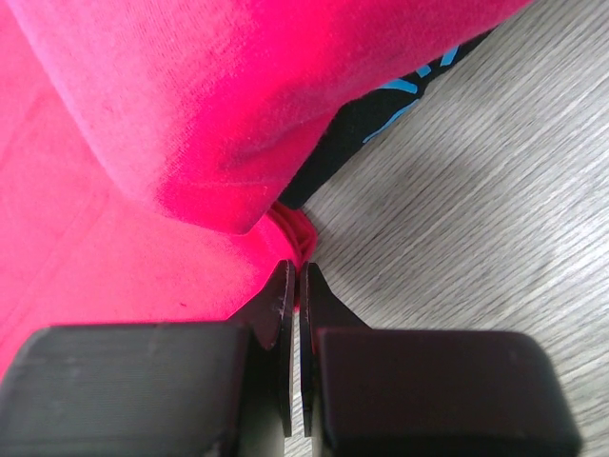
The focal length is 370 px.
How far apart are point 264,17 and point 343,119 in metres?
0.053

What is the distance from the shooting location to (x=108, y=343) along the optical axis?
34 mm

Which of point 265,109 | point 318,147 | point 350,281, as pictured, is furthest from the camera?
point 350,281

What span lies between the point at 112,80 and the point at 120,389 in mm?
64

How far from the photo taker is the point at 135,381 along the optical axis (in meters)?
0.032

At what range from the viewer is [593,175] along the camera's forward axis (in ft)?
0.383

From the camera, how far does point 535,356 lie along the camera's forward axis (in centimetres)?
3.4

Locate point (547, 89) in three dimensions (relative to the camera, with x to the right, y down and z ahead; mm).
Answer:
(78, -45, 119)

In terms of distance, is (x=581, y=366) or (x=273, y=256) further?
(x=273, y=256)

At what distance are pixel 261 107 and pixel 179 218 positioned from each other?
38mm

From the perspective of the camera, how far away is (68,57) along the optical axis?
0.078 metres

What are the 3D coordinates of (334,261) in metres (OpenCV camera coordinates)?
(0.012, 0.014, 0.160)

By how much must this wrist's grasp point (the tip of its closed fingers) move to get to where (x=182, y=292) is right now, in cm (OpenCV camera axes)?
(-6.3, 1.6, 4.9)

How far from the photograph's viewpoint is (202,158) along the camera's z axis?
7.6 cm

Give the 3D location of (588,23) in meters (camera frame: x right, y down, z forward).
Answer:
(0.086, -0.062, 0.113)

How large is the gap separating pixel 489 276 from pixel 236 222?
0.308ft

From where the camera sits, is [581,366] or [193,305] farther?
[193,305]

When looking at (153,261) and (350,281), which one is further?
(153,261)

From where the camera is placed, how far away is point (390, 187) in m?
0.145

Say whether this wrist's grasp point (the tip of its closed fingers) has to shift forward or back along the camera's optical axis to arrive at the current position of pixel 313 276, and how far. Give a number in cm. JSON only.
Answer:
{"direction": "back", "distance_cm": 2.4}

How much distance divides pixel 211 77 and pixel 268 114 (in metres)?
0.012

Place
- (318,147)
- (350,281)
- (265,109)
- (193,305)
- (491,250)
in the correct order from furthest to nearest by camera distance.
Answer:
(193,305) → (350,281) → (491,250) → (318,147) → (265,109)

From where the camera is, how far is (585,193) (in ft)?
0.387

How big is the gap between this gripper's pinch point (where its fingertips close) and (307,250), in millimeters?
13

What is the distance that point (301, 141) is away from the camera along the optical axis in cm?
9.0

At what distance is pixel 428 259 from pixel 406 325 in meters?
0.029

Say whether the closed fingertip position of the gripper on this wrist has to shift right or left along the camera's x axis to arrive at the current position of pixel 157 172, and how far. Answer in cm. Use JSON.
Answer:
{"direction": "left", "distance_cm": 2.9}
